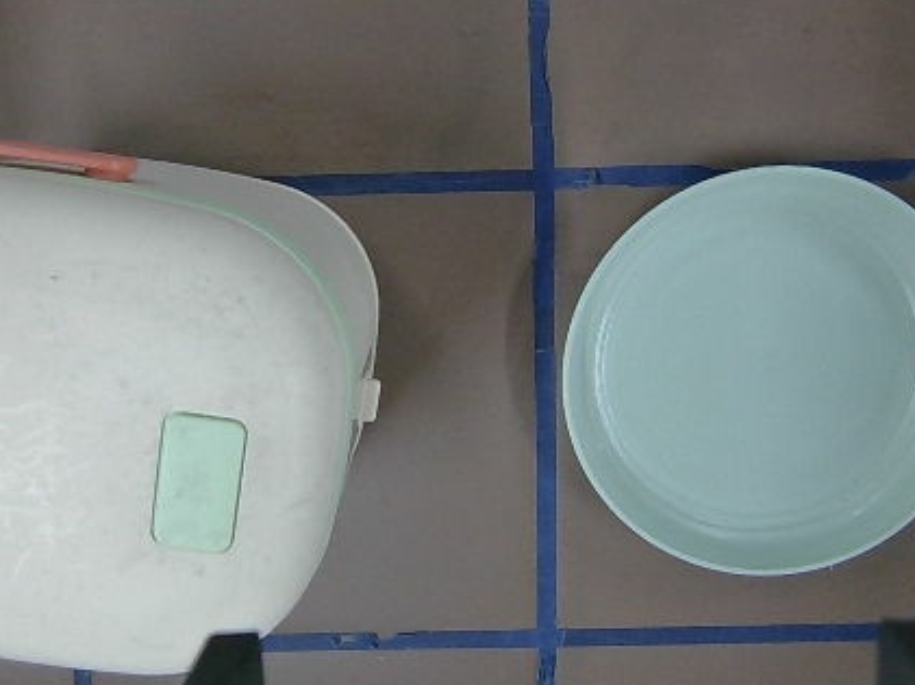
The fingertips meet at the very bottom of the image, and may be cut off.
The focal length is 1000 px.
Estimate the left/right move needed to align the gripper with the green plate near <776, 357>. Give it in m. 0.127 m right
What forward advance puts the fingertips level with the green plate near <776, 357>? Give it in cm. 33.0 cm
